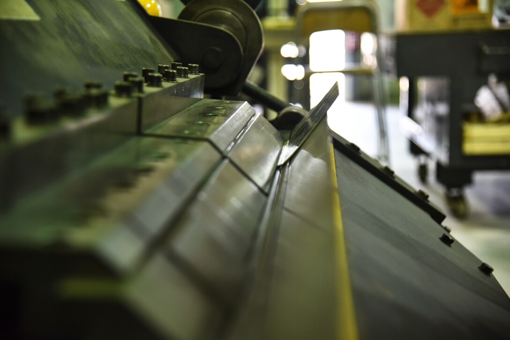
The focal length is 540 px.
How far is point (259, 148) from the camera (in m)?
0.800
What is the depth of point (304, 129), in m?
0.987
